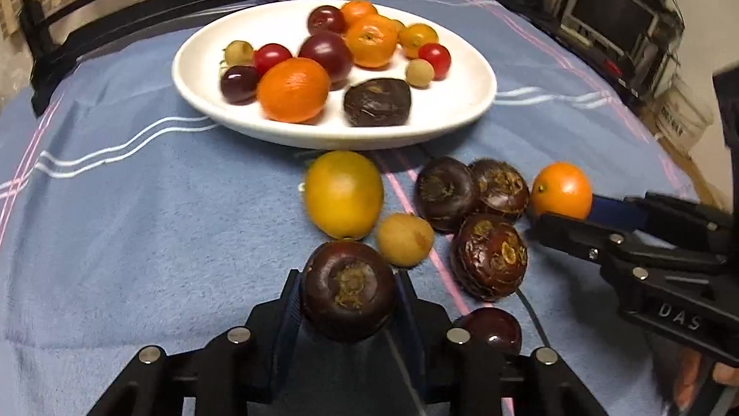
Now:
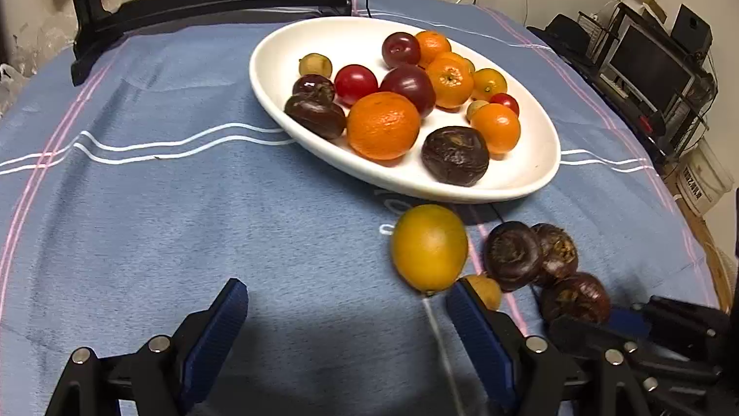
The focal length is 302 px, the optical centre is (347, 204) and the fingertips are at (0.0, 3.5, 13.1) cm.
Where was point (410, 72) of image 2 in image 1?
[322, 38]
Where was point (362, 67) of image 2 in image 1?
[277, 45]
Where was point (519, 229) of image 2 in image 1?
[447, 164]
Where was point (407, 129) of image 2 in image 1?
[311, 87]
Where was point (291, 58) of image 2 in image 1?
[219, 51]
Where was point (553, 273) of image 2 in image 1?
[497, 208]
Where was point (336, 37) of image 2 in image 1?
[262, 23]
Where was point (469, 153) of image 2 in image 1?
[380, 98]
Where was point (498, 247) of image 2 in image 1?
[426, 186]
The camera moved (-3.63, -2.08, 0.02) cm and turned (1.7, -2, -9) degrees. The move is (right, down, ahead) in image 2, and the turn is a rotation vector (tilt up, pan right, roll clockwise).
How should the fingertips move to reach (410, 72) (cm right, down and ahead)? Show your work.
Match in image 1: (322, 38)
Lens distortion: too large to triangulate
Estimated depth: about 19.1 cm
Right of the camera: about 4.3 cm
Down from the camera: about -9.1 cm
From the fingertips = (right, down, depth) - fingertips = (4.3, -9.1, 19.1) - (0.0, 3.5, 13.1) = (4.3, -12.6, 6.0) cm
Is that point where the fingertips would close? no
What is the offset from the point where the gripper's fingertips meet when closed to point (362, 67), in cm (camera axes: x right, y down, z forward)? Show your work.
Match in image 1: (277, 45)
Lens distortion: too large to triangulate
Estimated depth: about 19.8 cm
Right of the camera: about 1.1 cm
Down from the camera: about -9.7 cm
From the fingertips = (right, down, depth) - fingertips = (1.1, -9.7, 19.8) - (0.0, 3.5, 13.1) = (1.1, -13.2, 6.7) cm
Is that point where the fingertips would close? no
